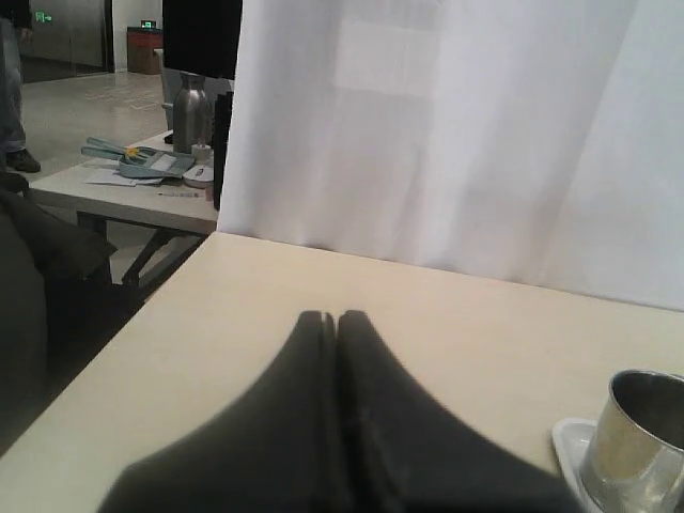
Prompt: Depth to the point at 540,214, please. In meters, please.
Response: approx. 0.658 meters

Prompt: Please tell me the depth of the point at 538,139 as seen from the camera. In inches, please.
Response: approx. 24.6 inches

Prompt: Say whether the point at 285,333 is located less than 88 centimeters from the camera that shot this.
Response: yes

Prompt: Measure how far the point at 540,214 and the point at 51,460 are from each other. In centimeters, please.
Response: approx. 56.4 centimeters

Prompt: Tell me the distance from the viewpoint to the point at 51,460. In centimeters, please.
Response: approx. 35.6 centimeters

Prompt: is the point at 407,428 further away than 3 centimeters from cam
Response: yes

